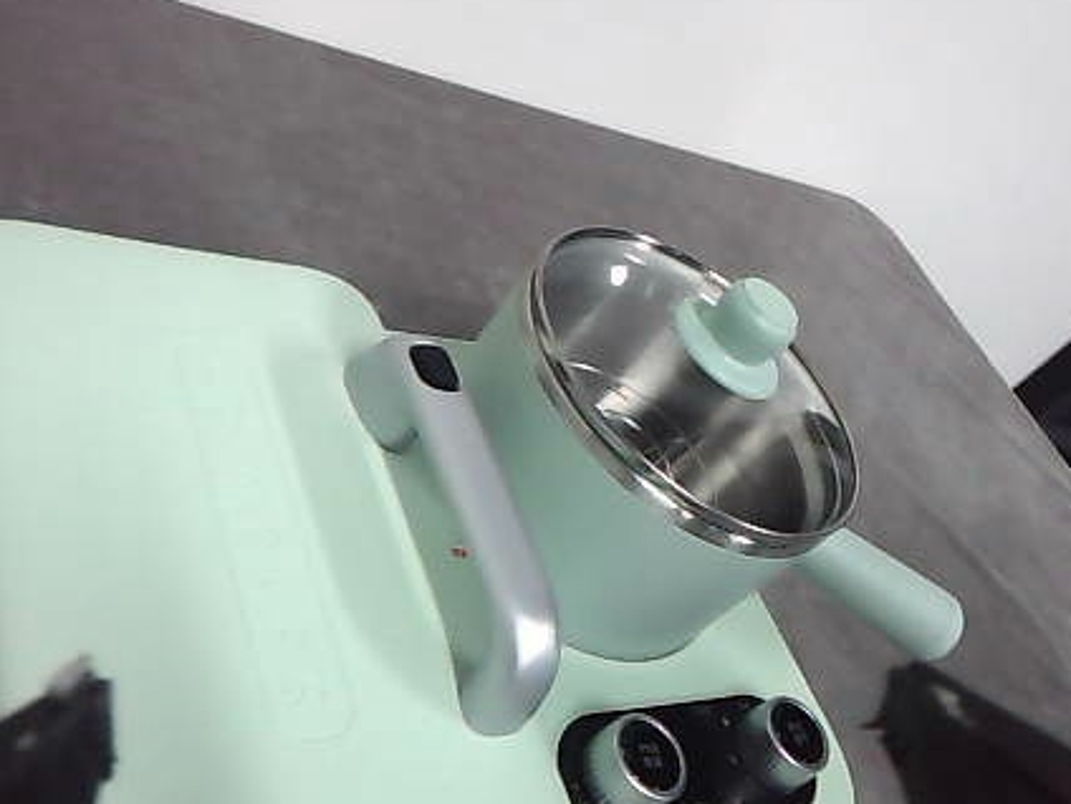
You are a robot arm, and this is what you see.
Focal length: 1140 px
> For someone standing behind the camera and looking the same way, is the mint-green knob to their right or left?
right
> If a curtain were drawn across the photo starting from the left edge, would the mint-green knob be hidden before the centre is?
no
